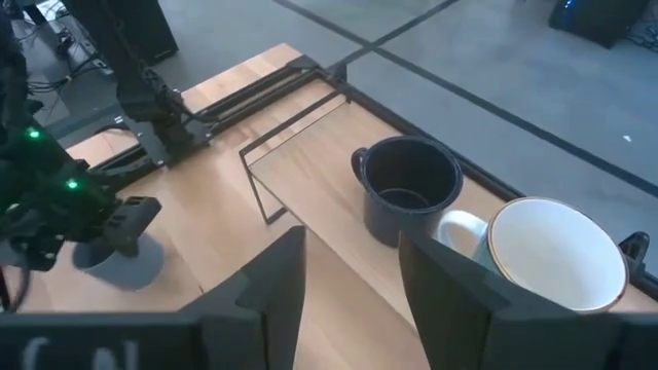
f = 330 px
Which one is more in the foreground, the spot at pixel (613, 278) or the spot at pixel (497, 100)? The spot at pixel (613, 278)
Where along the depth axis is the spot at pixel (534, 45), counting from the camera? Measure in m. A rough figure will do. 2.35 metres
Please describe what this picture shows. The picture shows mugs on a raised shelf above a table, viewed between two dark gripper fingers, with another robot arm at the left near a further cup-like object.
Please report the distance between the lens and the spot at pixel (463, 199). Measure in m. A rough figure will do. 0.58 metres
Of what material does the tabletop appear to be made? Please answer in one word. Wood
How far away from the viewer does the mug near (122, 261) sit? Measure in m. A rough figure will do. 0.44 metres
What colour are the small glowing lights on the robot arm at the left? Bright green
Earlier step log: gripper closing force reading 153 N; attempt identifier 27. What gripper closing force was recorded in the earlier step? The recorded gripper closing force was 153 N.
